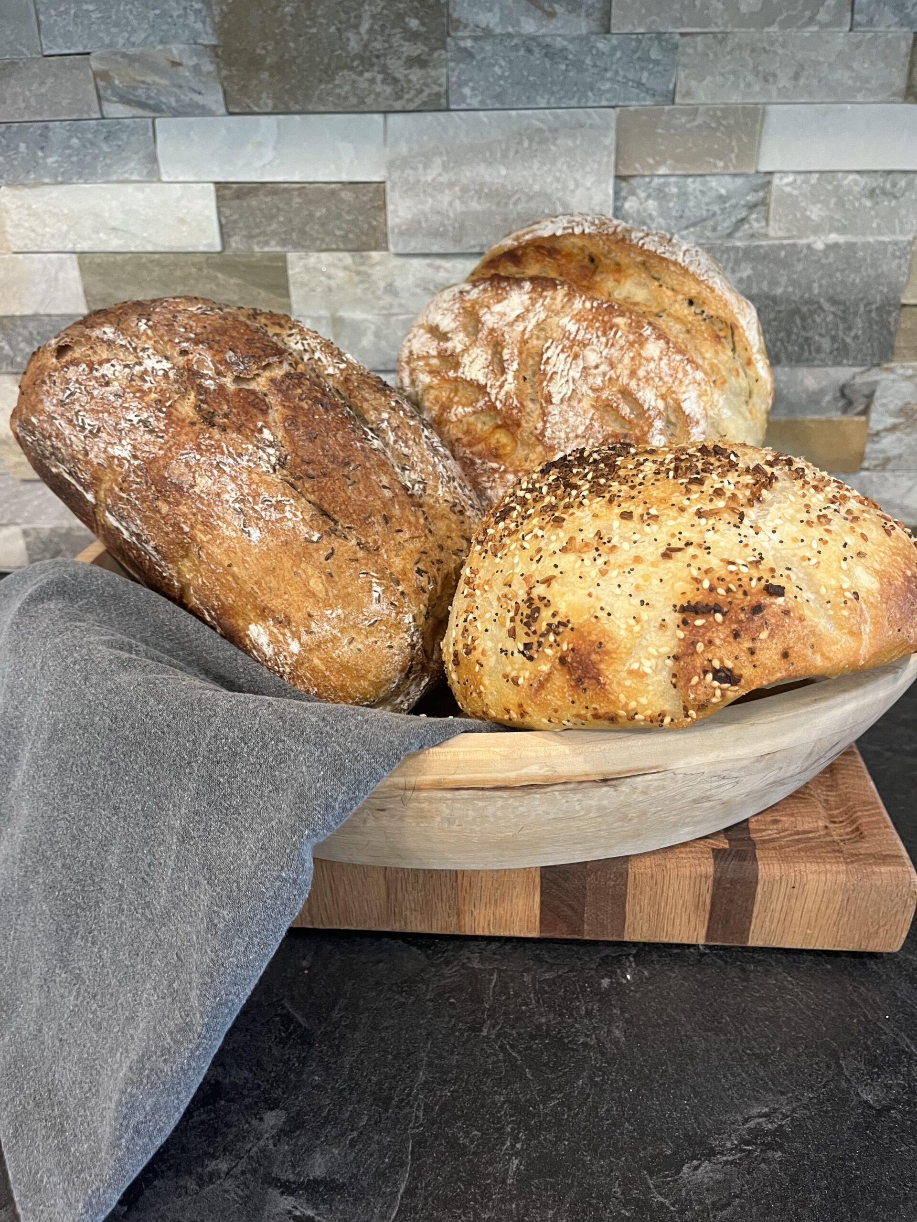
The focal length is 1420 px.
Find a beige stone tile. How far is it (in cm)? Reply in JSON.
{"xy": [187, 279], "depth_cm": 93.8}
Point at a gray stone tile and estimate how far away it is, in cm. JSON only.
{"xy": [561, 71], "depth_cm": 85.2}
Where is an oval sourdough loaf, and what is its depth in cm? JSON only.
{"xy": [258, 488], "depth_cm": 70.4}
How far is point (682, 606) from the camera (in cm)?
59.9
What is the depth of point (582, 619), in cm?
61.1
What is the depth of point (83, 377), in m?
0.723
